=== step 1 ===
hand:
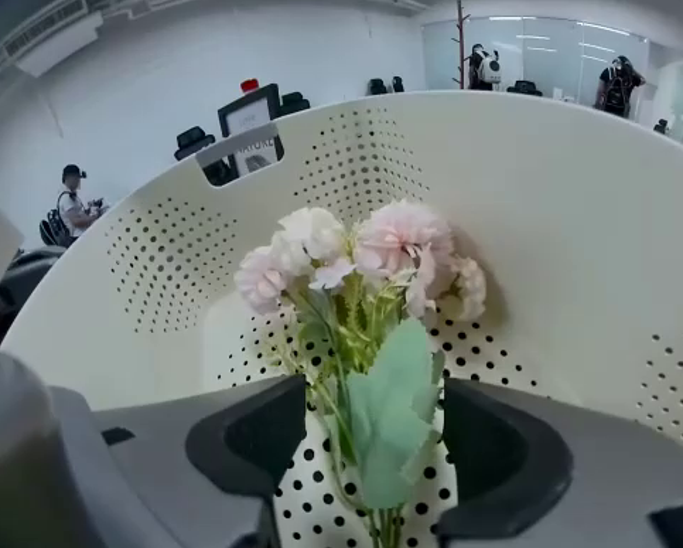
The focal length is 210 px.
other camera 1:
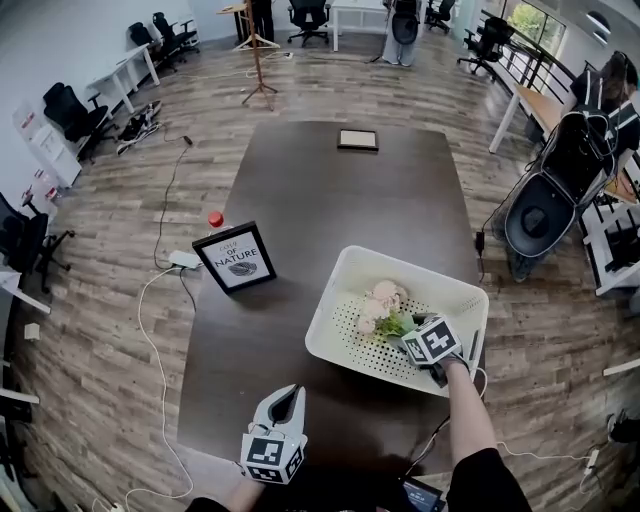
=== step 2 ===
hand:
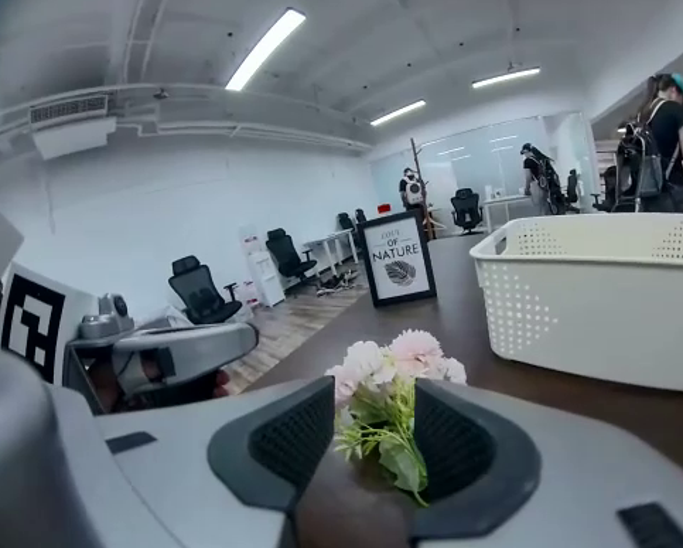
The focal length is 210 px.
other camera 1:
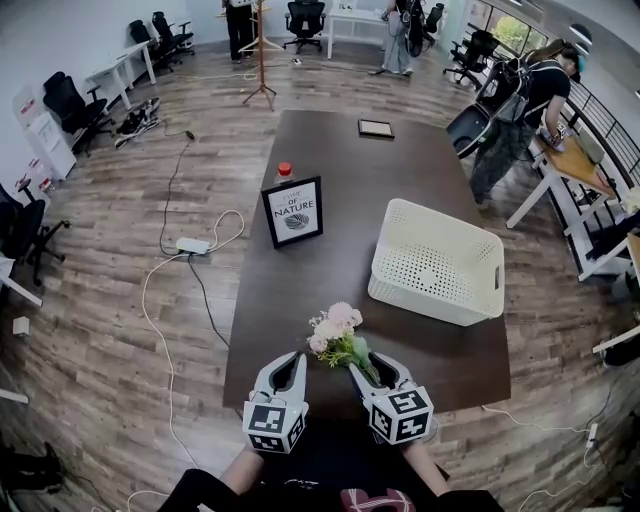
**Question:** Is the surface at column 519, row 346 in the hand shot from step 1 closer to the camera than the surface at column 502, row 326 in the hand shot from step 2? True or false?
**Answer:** true

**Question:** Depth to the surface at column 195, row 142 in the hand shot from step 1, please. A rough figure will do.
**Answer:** 214 cm

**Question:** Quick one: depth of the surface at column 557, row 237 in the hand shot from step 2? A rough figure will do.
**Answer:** 26 cm

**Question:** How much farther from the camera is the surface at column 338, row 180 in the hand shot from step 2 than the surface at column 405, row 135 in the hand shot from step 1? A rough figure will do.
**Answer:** 476 cm

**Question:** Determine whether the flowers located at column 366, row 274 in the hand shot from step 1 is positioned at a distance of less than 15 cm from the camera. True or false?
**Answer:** true

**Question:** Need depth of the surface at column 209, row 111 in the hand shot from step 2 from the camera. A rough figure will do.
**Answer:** 263 cm

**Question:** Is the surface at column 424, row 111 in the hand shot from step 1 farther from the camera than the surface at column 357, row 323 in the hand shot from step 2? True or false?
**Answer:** false

